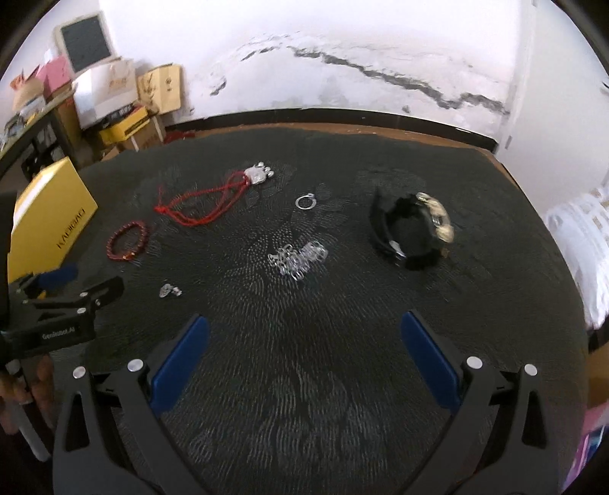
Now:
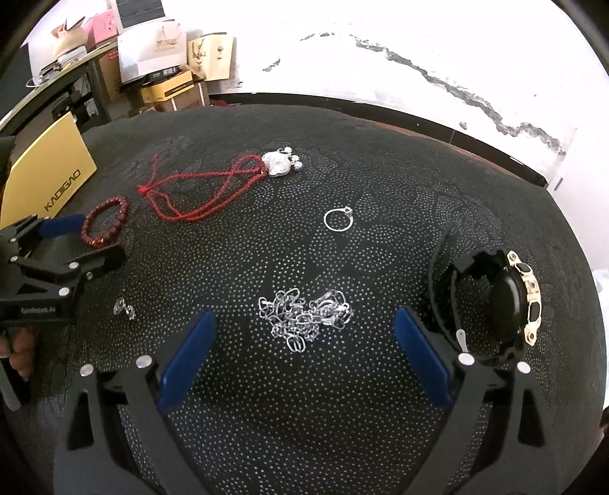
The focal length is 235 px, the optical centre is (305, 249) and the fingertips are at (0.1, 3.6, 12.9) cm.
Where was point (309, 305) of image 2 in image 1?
[299, 252]
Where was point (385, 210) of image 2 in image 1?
[336, 190]
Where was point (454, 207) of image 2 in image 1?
[385, 178]
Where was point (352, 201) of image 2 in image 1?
[312, 189]
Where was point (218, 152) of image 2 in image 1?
[207, 175]
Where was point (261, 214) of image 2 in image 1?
[254, 209]
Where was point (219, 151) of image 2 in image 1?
[208, 174]
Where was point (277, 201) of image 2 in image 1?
[262, 199]
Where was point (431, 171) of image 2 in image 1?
[367, 158]
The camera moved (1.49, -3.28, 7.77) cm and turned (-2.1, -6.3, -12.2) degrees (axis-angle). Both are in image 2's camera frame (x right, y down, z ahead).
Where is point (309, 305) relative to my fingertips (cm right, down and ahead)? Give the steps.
Same point in image 1: (299, 252)
Lens distortion: small
Without the rotation = (299, 252) rotated by (2.1, 6.3, 12.2) degrees = (325, 245)
Shift in y = 245 - 305 = -60 px
Pixels from centre = 245 - 249 = -4 px
Depth = (focal length * move down - pixels from centre * move ahead) / shift = (235 * (-3.28) - (-4) * 7.77) / (-60) = (-770.8 - (-31.08)) / (-60) = -739.72 / (-60) = 12.3 cm
Right of the camera = (x - centre x) * depth / focal length = (309 - 305) * 12.3 / 235 = 0.2 cm
Down from the camera = (y - centre y) * depth / focal length = (305 - 249) * 12.3 / 235 = 2.9 cm
Offset = (right, down, depth) - fingertips = (0.2, 2.9, 12.3) - (0.1, 3.6, 12.9) = (0.1, -0.7, -0.6) cm
Would closing now pinch that exact spot? yes
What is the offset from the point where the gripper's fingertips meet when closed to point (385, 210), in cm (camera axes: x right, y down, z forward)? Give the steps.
Same point in image 1: (336, 190)
Lens distortion: small
Without the rotation = (336, 190) rotated by (2.1, 6.3, 12.2) degrees = (376, 190)
Shift in y = 190 - 210 = -20 px
Pixels from centre = 190 - 249 = -59 px
Depth = (focal length * move down - pixels from centre * move ahead) / shift = (235 * (-3.28) - (-59) * 7.77) / (-20) = (-770.8 - (-458.43)) / (-20) = -312.37 / (-20) = 15.6 cm
Right of the camera: about 5.6 cm
Down from the camera: about -2.8 cm
Offset = (right, down, depth) - fingertips = (5.6, -2.8, 15.6) - (0.1, 3.6, 12.9) = (5.5, -6.4, 2.7) cm
Would closing now pinch that exact spot? no
